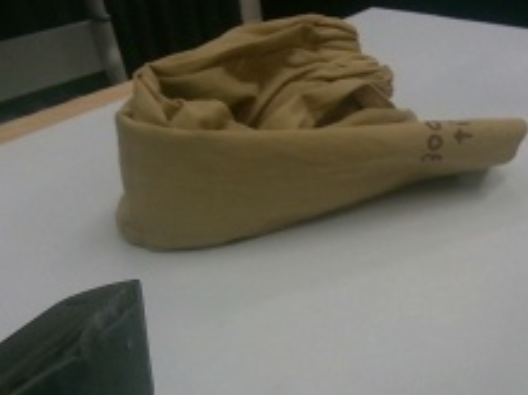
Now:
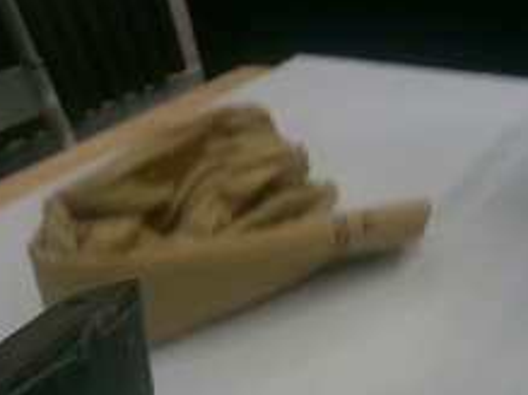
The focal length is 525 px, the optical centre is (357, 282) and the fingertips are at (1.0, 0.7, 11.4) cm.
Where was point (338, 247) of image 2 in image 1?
[428, 154]
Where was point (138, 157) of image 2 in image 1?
[229, 46]
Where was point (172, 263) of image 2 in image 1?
[261, 144]
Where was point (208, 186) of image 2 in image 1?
[293, 90]
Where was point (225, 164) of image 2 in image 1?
[310, 74]
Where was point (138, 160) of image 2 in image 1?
[229, 48]
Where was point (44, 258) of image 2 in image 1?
[132, 125]
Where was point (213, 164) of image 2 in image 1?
[298, 73]
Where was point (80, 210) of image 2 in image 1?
[171, 85]
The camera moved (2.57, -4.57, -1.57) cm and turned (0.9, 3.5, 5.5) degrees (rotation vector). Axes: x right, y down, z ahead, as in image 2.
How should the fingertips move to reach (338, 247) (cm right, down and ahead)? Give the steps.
In image 1: (428, 154)
Lens distortion: small
Without the rotation = (428, 154) rotated by (-0.9, -3.5, -5.5) degrees = (383, 159)
Parallax in y = 159 - 247 = -88 px
Pixels from centre = 159 - 282 = -123 px
Depth = (focal length * move down - pixels from centre * move ahead) / parallax = (525 * (-4.57) - (-123) * (-1.57)) / (-88) = (-2399.25 - 193.11) / (-88) = -2592.36 / (-88) = 29.5 cm
Right of the camera = (x - centre x) * depth / focal length = (338 - 357) * 29.5 / 525 = -1.1 cm
Down from the camera = (y - centre y) * depth / focal length = (247 - 282) * 29.5 / 525 = -2.0 cm
Offset = (right, down, depth) - fingertips = (-1.1, -2.0, 29.5) - (1.0, 0.7, 11.4) = (-2.1, -2.7, 18.1) cm
Would the fingertips close on that exact spot? no
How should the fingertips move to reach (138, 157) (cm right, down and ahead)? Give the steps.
In image 1: (229, 46)
Lens distortion: small
Without the rotation = (229, 46) rotated by (-0.9, -3.5, -5.5) degrees = (173, 67)
Parallax in y = 67 - 157 = -90 px
Pixels from centre = 67 - 282 = -215 px
Depth = (focal length * move down - pixels from centre * move ahead) / parallax = (525 * (-4.57) - (-215) * (-1.57)) / (-90) = (-2399.25 - 337.55) / (-90) = -2736.8 / (-90) = 30.4 cm
Right of the camera = (x - centre x) * depth / focal length = (138 - 357) * 30.4 / 525 = -12.7 cm
Down from the camera = (y - centre y) * depth / focal length = (157 - 282) * 30.4 / 525 = -7.2 cm
Offset = (right, down, depth) - fingertips = (-12.7, -7.2, 30.4) - (1.0, 0.7, 11.4) = (-13.7, -7.9, 19.0) cm
Would the fingertips close on that exact spot? no
